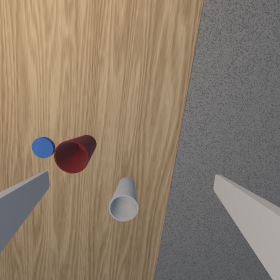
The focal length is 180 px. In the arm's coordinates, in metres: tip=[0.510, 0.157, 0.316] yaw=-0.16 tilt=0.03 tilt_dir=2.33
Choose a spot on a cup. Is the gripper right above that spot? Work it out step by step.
Cup: at (75, 153)
Spot straight below the gripper: (137, 120)
Error right in the picture ≈ -0.151 m
Error up in the picture ≈ -0.083 m
Picture right, in the arm's axes = (cos(yaw), sin(yaw)) = (cos(-0.16), sin(-0.16)) = (0.987, -0.159)
Picture up, in the arm's axes = (-sin(yaw), cos(yaw)) = (0.159, 0.987)
Move = error right · picture right + error up · picture up = -0.151 · (0.987, -0.159) + (-0.083) · (0.159, 0.987) = (-0.162, -0.058) m
New position = tip + move = (0.510, 0.157) + (-0.162, -0.058) = (0.348, 0.099) m
Length of the move = √((-0.162)² + (-0.058)²) = 0.172 m
Lined up (within 0.02 m)? 0.172 ≥ 0.02, so no
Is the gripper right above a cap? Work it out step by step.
Cap: at (43, 148)
Spot straight below the gripper: (137, 120)
Error right in the picture ≈ -0.243 m
Error up in the picture ≈ -0.078 m
Picture right, in the arm's axes = (cos(yaw), sin(yaw)) = (cos(-0.16), sin(-0.16)) = (0.987, -0.159)
Picture up, in the arm's axes = (-sin(yaw), cos(yaw)) = (0.159, 0.987)
Move = error right · picture right + error up · picture up = -0.243 · (0.987, -0.159) + (-0.078) · (0.159, 0.987) = (-0.252, -0.038) m
New position = tip + move = (0.510, 0.157) + (-0.252, -0.038) = (0.258, 0.119) m
Length of the move = √((-0.252)² + (-0.038)²) = 0.255 m
Lined up (within 0.02 m)? 0.255 ≥ 0.02, so no
